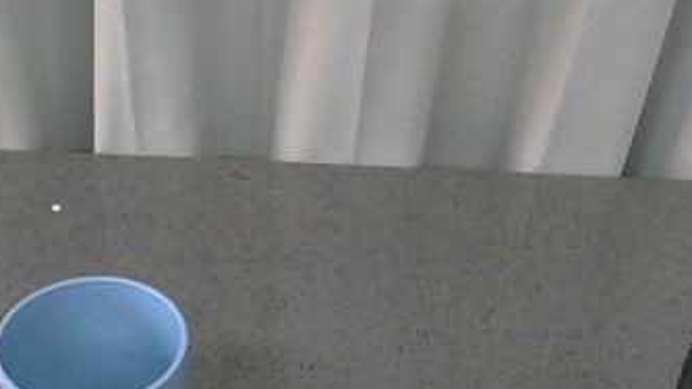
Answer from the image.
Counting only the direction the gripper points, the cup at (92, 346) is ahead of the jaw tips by 22.2 centimeters.
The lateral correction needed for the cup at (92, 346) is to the left.
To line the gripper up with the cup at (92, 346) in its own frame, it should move 8.2 centimeters to the left and 18.7 centimeters down.
